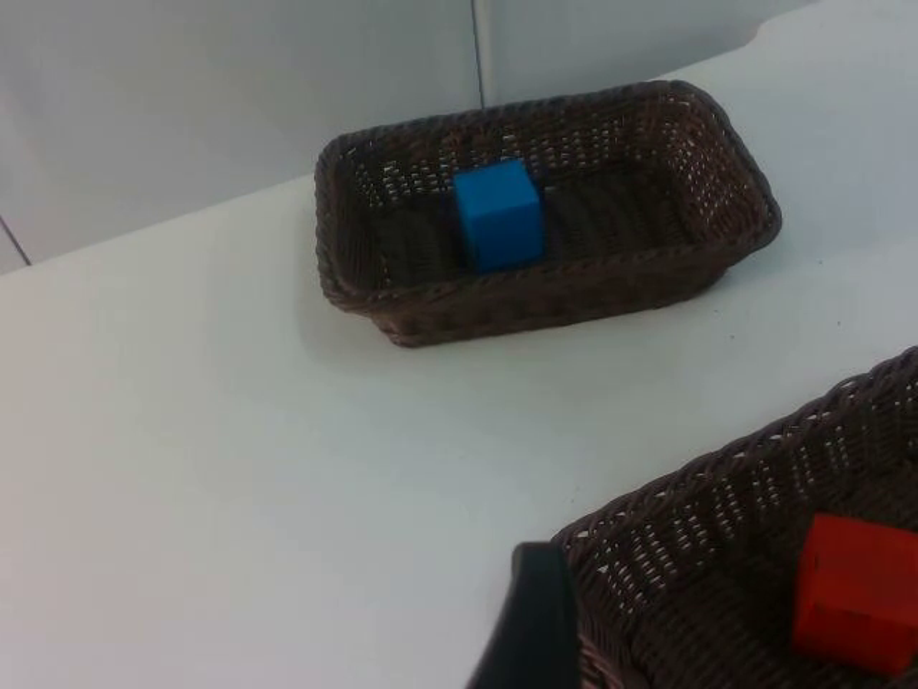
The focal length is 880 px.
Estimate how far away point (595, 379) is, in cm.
56.6
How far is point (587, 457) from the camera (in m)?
0.528
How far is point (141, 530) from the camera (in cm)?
52.6
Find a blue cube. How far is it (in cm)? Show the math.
Location: (501, 216)
Opposite edges: (461, 225), (541, 207)
Apparent size = sqrt((541 - 461)^2 + (225 - 207)^2) = 82 px
Physical size: about 5.5 cm
Depth = focal length * physical size / apparent size = 880 * 5.5 / 82 = 59.0 cm
